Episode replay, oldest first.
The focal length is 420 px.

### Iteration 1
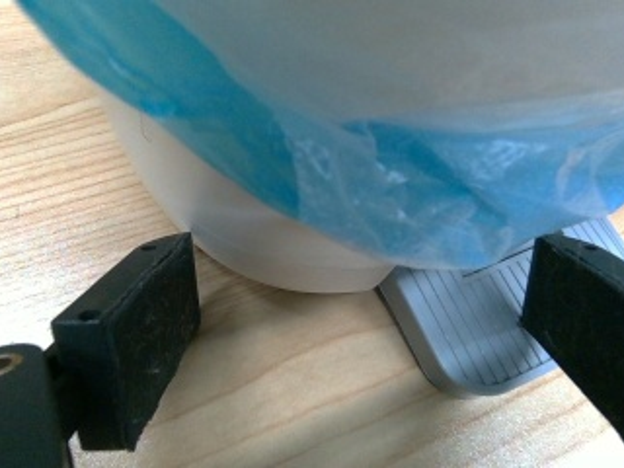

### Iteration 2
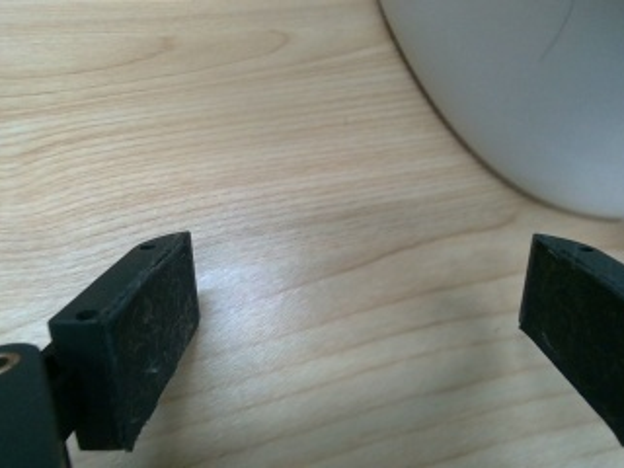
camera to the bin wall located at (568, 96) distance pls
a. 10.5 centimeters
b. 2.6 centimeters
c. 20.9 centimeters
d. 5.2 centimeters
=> a.
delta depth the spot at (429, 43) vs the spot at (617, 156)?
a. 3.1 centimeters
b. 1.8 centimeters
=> a.
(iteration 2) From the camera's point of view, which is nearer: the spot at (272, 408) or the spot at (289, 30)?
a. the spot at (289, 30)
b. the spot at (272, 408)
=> b.
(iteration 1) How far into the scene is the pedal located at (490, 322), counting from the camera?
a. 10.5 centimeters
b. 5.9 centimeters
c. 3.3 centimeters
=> a.
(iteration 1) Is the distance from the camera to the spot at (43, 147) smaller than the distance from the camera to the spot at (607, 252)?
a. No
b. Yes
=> a.
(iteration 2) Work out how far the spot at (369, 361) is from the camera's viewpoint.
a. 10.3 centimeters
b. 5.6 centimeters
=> a.
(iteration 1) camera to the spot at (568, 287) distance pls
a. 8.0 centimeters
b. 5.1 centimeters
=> a.
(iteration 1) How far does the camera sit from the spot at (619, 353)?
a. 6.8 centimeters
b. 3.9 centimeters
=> a.
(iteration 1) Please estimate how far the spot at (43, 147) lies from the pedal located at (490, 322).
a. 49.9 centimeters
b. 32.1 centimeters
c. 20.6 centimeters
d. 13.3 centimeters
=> d.
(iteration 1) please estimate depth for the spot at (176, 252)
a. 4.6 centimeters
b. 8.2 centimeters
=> b.
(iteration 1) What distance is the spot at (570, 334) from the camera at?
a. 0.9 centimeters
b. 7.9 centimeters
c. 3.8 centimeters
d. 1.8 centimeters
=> b.
